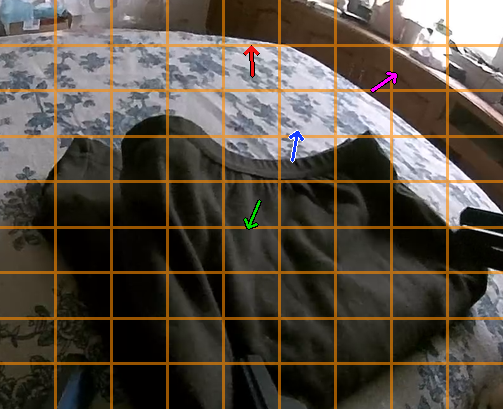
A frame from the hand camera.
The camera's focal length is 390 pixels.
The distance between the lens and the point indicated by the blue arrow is 30 cm.
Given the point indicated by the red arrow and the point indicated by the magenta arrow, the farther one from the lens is the point indicated by the magenta arrow.
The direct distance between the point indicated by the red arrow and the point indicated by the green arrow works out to 38 cm.
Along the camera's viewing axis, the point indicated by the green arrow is 16 cm out.
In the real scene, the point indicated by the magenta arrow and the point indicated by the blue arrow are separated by 122 cm, point to point.
